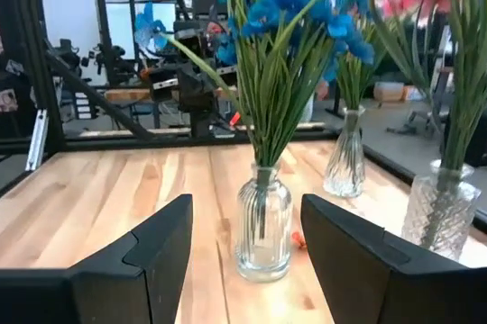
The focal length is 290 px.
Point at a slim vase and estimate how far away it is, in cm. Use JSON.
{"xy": [265, 199], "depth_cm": 30.3}
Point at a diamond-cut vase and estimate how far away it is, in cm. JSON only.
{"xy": [441, 208], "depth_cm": 27.0}
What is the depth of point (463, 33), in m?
0.22
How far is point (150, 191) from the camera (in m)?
0.52
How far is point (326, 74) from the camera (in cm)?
28.5
